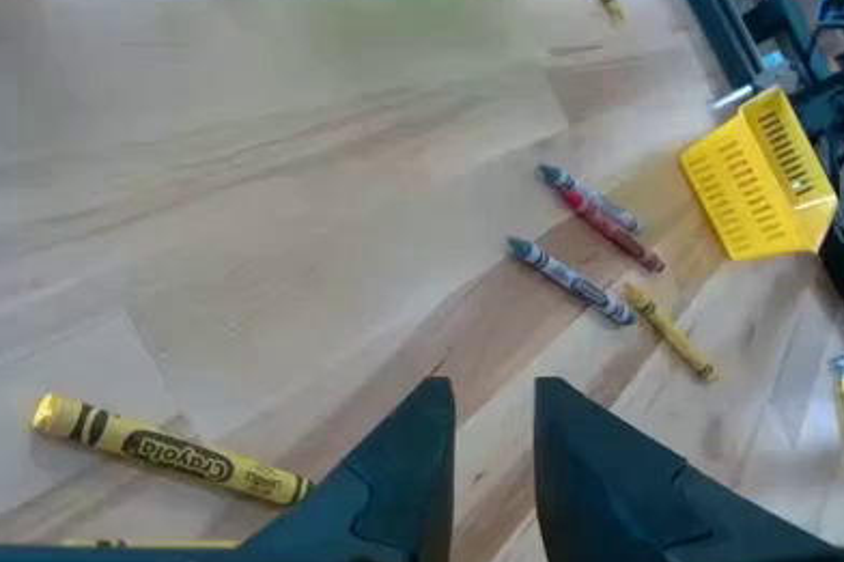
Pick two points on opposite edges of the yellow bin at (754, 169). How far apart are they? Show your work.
Physical span ~ 10.0 cm
Edge pixels: (729, 122), (795, 250)
Apparent span = sqrt((795 - 729)**2 + (250 - 122)**2) = 144 px
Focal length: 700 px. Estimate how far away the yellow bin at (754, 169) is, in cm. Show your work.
Distance = focal length * physical span / apparent span = 700 * 10.0 / 144 = 48.6 cm
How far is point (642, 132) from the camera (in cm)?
48.3
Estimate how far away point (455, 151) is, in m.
0.32
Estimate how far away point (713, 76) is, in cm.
64.8
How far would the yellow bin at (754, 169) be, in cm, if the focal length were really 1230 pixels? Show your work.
Distance = focal length * physical span / apparent span = 1230 * 10.0 / 144 = 85.4 cm
